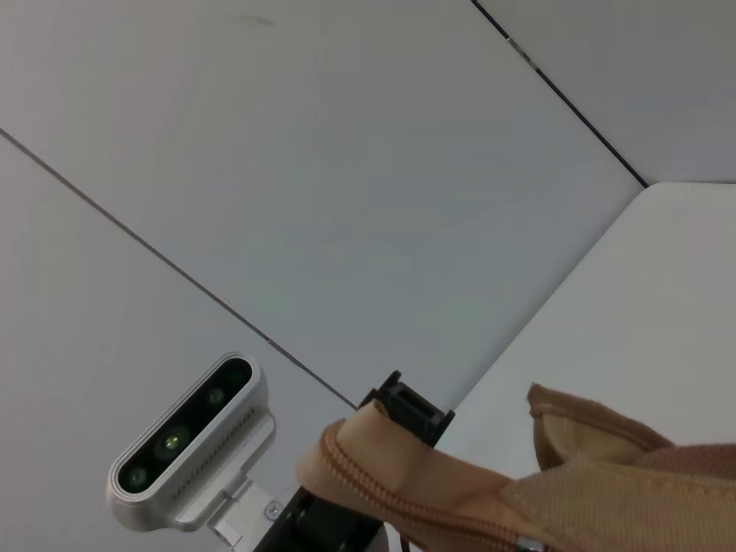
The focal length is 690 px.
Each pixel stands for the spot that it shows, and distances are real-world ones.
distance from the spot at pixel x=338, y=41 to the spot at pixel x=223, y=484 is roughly four hundred eighty millimetres
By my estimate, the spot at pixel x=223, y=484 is three hundred seventy-three millimetres from the camera.
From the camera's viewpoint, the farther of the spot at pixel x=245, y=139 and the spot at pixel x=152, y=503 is the spot at pixel x=245, y=139.
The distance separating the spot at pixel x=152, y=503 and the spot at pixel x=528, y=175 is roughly five hundred fifty-nine millimetres.
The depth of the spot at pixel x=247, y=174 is seven hundred five millimetres.
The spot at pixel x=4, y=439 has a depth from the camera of seven hundred one millimetres.
